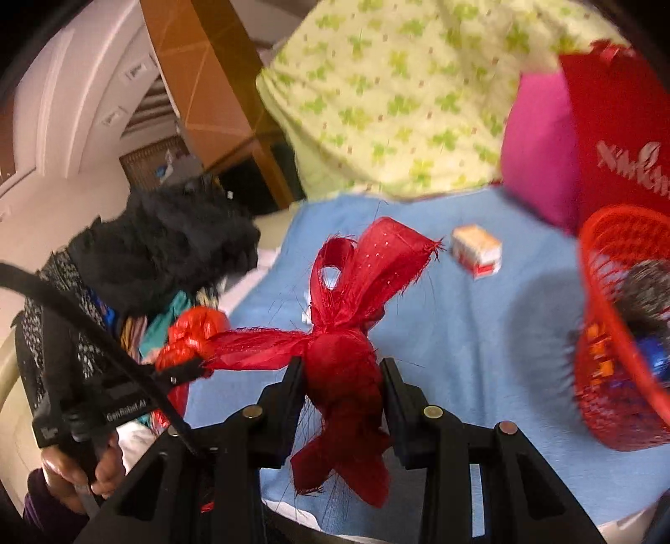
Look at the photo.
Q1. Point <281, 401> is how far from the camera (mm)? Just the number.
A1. 84

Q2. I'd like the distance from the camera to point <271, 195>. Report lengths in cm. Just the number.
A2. 108.0

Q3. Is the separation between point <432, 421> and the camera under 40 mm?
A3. No

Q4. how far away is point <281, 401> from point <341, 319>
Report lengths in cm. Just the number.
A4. 5.1

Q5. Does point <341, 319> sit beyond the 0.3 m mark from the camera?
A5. No

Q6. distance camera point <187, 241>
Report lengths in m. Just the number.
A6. 0.651

